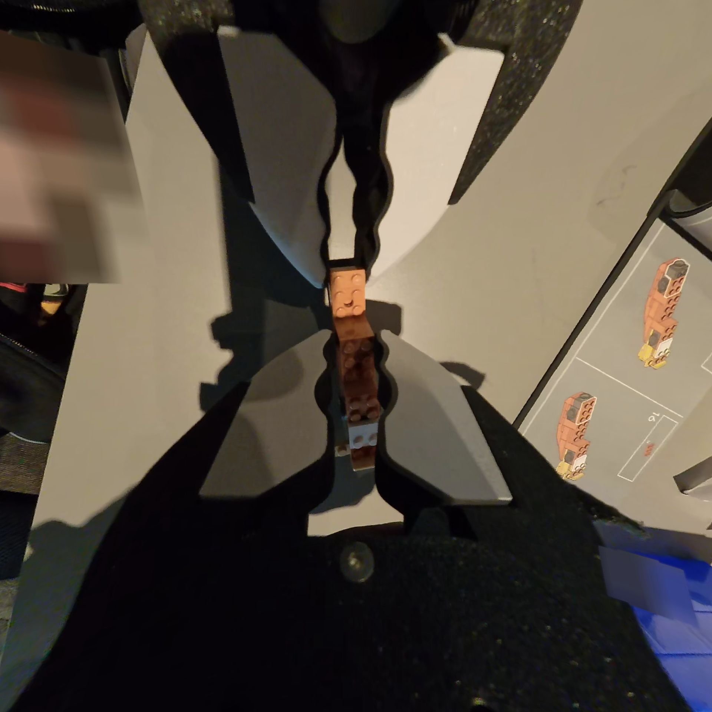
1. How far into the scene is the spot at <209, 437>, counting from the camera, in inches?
That's 3.0in.
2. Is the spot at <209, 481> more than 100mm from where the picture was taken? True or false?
False.
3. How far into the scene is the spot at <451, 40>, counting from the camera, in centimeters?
Roughly 7.2cm from the viewpoint.
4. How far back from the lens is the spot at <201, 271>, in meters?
About 0.144m.
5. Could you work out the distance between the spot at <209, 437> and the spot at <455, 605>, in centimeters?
I'd say 6.3cm.
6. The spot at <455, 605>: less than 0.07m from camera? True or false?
True.
